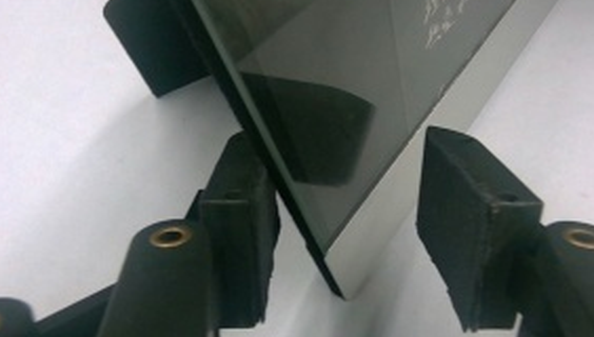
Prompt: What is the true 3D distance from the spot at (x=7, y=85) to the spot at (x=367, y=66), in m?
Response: 0.151 m

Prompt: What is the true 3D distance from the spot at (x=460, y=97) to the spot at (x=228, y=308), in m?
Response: 0.087 m

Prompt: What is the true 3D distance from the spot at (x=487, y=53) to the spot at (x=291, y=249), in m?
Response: 0.081 m

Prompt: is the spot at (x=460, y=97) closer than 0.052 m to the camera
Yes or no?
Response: no

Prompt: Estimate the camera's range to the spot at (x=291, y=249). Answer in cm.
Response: 13.3 cm

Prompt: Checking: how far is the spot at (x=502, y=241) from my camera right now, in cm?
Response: 7.2 cm

